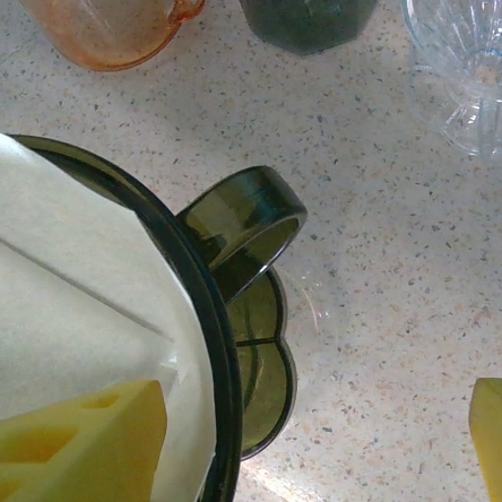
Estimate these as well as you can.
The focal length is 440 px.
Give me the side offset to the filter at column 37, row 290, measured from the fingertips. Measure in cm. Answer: left: 6.4 centimetres
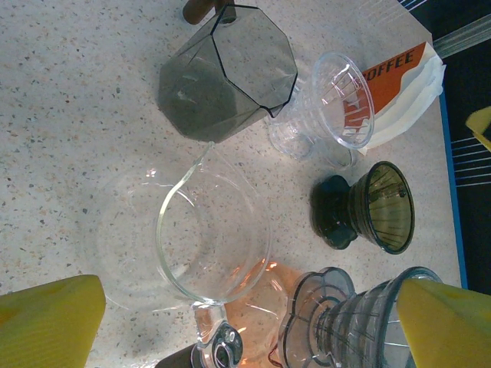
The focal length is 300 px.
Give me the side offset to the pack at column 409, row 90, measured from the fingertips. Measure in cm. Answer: right: 21.1 centimetres
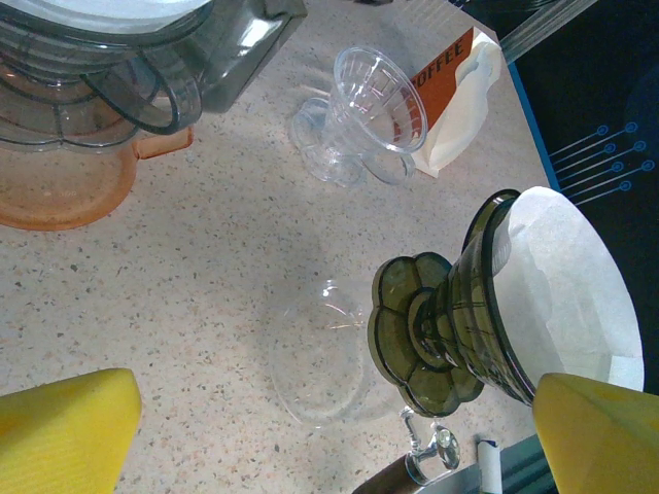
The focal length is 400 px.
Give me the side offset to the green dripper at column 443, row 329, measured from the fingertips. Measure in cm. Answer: right: 5.3 centimetres
